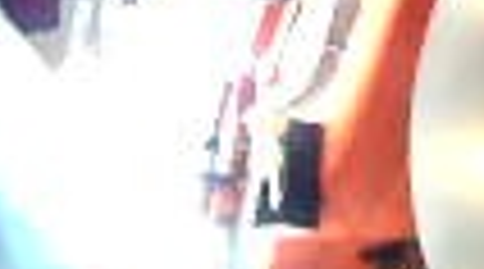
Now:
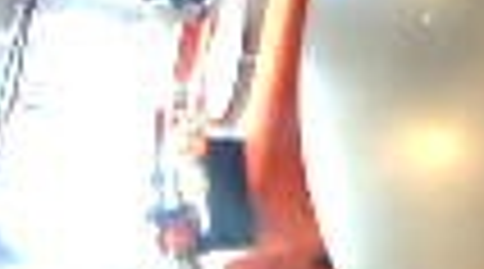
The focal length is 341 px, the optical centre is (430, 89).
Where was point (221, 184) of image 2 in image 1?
[296, 165]
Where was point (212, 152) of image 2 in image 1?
[292, 133]
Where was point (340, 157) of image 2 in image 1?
[451, 164]
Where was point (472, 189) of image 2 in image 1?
out of view
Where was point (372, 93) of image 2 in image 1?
out of view
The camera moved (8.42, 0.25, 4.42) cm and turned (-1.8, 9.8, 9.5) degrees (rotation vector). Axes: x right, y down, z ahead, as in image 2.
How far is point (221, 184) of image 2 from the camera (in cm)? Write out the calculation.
In image 1: (296, 165)
Lens distortion: too large to triangulate
Depth by eye ≈ 95.2 cm
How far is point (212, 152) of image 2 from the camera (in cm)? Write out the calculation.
In image 1: (292, 133)
Lens distortion: too large to triangulate
Depth by eye ≈ 98.8 cm
